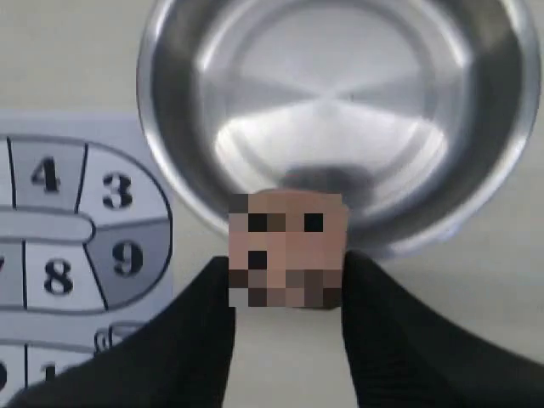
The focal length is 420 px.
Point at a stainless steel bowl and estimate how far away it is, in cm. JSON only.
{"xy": [397, 105], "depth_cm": 22.8}
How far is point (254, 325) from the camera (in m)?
0.244
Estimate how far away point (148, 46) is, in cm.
20.1
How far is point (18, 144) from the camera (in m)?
0.259
